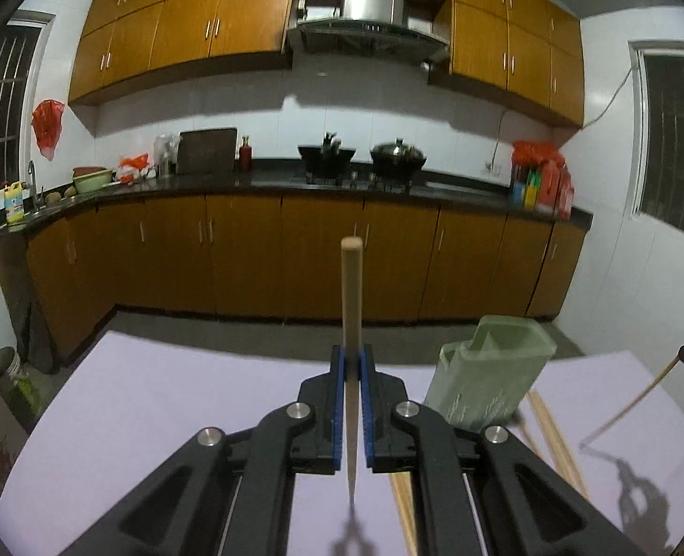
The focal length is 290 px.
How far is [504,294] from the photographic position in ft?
5.242

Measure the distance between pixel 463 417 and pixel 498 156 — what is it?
82.37 inches

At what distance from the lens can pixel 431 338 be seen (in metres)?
1.566

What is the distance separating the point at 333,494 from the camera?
243 mm

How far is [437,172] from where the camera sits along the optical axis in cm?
182.9

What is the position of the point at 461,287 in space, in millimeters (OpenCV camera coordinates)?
(686, 52, 1559)

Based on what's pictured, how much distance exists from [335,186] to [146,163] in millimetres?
1467

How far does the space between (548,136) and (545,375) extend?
2.273 m

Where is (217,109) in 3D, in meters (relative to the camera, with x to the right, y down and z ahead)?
(-0.849, -1.137, 1.575)

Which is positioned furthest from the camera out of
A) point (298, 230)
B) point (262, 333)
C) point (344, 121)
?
point (344, 121)

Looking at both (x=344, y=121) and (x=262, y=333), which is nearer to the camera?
(x=262, y=333)

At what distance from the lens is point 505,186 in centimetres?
187.1

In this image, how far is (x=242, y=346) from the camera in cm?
139.9

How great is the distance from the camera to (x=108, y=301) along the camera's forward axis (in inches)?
55.35

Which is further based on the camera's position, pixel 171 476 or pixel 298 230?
pixel 298 230

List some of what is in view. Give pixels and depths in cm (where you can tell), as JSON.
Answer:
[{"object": "green perforated utensil holder", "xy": [489, 376], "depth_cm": 27.2}, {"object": "wooden chopstick", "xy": [352, 296]}, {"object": "lilac table", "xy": [165, 399], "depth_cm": 32.4}]

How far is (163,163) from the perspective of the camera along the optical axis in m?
1.585

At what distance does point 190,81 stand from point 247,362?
2.049 metres
